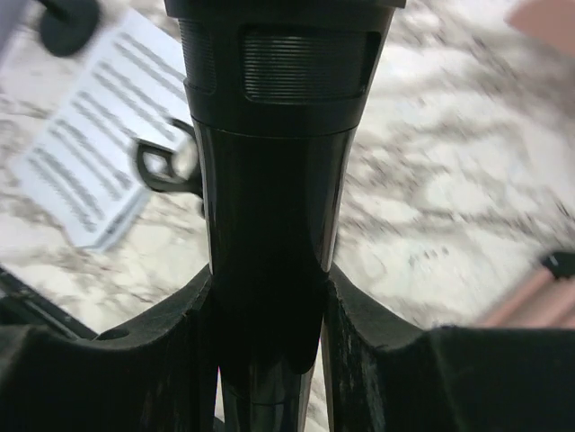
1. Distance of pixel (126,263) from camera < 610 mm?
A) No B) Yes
B)
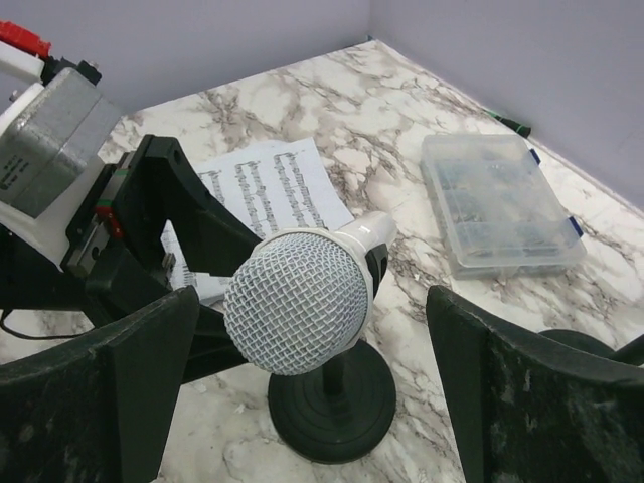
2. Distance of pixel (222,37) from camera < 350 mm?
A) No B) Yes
A)
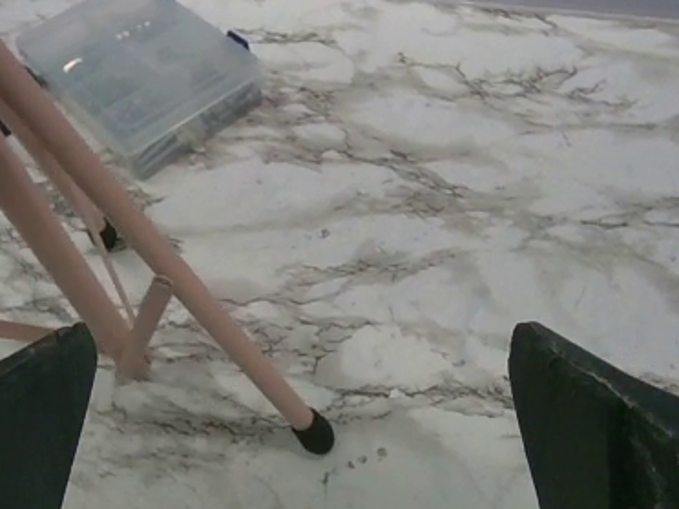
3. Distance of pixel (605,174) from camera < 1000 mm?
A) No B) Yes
B)
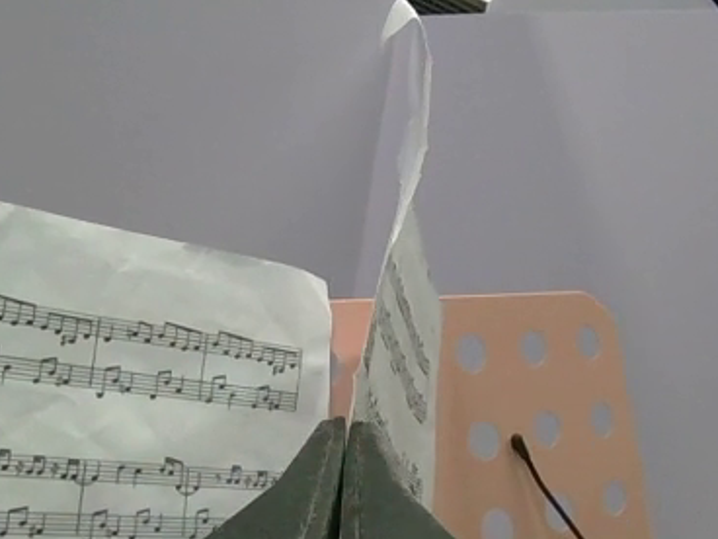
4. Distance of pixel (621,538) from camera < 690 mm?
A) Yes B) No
A)
